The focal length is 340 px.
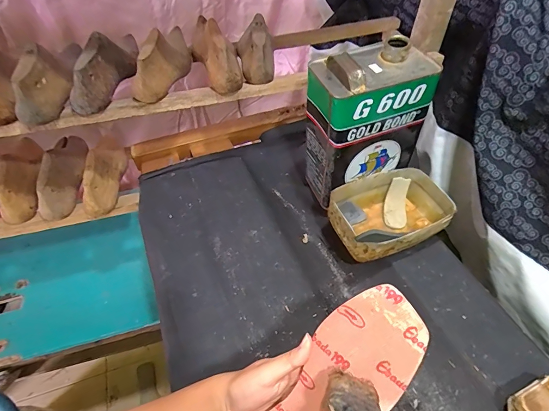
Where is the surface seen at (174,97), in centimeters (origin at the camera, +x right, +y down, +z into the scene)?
(-16.2, -17.4, 55.0)

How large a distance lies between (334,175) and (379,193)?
11.0 cm

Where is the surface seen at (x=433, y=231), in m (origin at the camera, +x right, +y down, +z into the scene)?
(0.241, 0.040, 0.518)

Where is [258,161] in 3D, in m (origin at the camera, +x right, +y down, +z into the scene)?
(-0.034, -0.093, 0.714)

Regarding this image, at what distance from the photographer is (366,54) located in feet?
1.669

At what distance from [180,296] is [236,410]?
21.9 centimetres

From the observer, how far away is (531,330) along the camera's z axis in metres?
0.645

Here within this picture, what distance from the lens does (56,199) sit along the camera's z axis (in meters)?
0.621

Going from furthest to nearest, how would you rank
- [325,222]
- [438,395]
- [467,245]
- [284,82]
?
[467,245], [325,222], [284,82], [438,395]

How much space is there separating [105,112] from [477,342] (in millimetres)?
628

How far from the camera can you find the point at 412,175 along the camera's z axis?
0.592 meters

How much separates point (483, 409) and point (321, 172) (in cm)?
38.9

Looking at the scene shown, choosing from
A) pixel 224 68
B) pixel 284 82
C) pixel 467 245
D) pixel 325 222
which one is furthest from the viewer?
pixel 467 245

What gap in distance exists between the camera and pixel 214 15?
904mm

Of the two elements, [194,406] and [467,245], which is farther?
[467,245]

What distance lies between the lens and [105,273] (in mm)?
833

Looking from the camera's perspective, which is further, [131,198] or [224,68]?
[131,198]

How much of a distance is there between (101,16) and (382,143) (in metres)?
0.715

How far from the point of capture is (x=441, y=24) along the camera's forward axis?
0.645m

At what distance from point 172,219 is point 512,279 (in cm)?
64.0

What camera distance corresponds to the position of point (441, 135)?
2.438ft

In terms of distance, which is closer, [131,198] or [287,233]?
[287,233]

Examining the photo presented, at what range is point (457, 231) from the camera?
2.704 feet
